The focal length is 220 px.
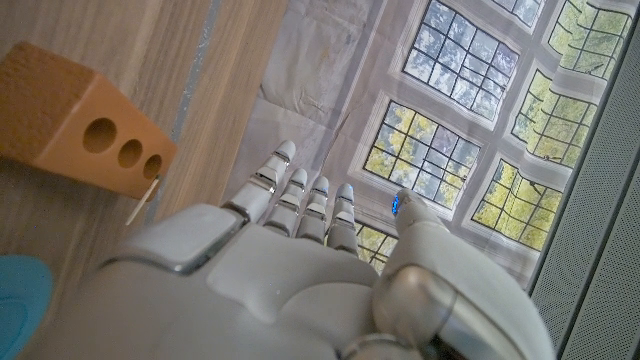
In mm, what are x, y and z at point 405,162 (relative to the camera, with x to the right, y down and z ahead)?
(197, -56, 541)

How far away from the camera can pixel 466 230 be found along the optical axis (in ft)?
1.954

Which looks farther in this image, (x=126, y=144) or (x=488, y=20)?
(x=488, y=20)

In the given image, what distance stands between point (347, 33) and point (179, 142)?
426 mm

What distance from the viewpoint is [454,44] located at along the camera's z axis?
20.62 inches

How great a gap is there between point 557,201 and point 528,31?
0.427 metres

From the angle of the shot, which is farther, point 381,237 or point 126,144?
point 381,237

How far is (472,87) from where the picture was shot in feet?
1.779

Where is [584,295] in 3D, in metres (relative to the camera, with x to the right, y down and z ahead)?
(1.184, 0.454, 1.015)

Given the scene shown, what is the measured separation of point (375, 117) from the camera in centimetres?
52.2

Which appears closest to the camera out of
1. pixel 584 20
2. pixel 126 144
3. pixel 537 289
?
pixel 126 144

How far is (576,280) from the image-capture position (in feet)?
3.427

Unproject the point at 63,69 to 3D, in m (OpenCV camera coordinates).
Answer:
(-0.133, -0.055, 0.113)

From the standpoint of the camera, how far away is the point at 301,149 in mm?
518

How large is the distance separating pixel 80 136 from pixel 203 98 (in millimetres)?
197

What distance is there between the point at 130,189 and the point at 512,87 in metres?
0.770

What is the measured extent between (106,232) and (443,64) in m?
0.656

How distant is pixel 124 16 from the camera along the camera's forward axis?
15.8 cm

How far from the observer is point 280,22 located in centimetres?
49.5

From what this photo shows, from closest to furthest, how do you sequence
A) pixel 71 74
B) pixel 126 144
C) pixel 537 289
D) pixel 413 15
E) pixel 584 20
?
pixel 71 74 < pixel 126 144 < pixel 413 15 < pixel 584 20 < pixel 537 289

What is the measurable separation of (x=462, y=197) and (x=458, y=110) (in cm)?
20.3

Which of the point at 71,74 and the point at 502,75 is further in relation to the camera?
the point at 502,75

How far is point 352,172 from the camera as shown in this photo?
1.746ft
